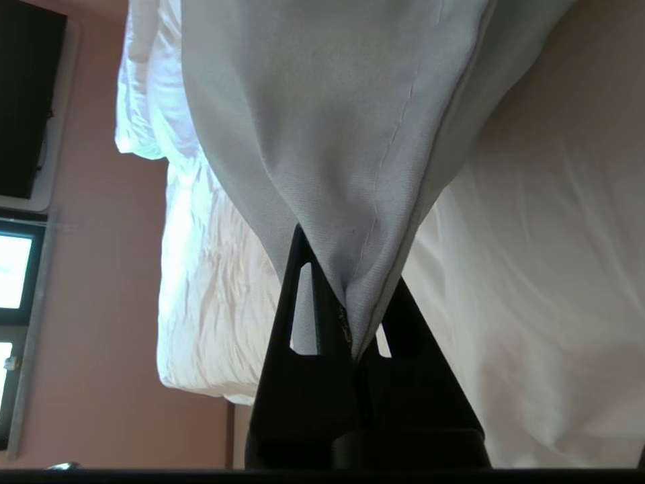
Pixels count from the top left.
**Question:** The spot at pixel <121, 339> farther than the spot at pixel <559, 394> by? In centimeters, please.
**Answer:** Relative to the spot at pixel <559, 394>, the spot at pixel <121, 339> is further back by 204.5 cm.

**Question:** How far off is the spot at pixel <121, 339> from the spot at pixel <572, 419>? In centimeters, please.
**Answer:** The Euclidean distance from the spot at pixel <572, 419> to the spot at pixel <121, 339> measures 240.6 cm.

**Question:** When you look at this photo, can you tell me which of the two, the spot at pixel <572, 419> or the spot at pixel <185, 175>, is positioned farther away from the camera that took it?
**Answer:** Of the spot at pixel <572, 419> and the spot at pixel <185, 175>, the one with the larger depth is the spot at pixel <185, 175>.

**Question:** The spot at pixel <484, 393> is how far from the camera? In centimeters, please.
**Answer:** In this image, the depth of the spot at pixel <484, 393> is roughly 25.2 cm.

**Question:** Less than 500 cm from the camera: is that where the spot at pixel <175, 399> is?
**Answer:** Yes

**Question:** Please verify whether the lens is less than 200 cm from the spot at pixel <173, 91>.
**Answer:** Yes

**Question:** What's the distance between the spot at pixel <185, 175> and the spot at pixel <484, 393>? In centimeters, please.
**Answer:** The 3D distance between the spot at pixel <185, 175> and the spot at pixel <484, 393> comes to 123.1 cm.

